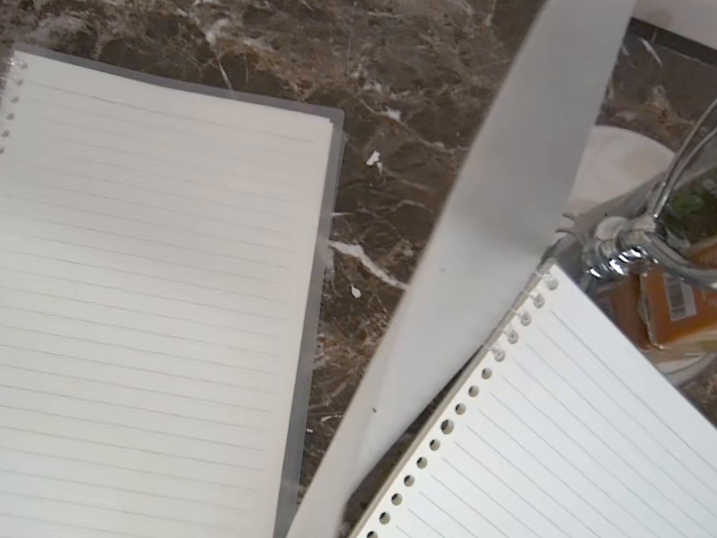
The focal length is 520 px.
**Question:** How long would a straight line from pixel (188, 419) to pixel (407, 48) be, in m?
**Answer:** 0.244 m

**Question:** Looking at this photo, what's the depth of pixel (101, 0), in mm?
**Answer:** 297 mm

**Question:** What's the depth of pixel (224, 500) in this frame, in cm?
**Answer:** 23.3 cm

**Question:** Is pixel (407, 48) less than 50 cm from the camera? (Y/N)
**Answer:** Y

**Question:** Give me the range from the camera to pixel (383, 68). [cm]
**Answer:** 32.6 cm

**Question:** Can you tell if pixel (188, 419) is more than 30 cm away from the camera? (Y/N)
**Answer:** N

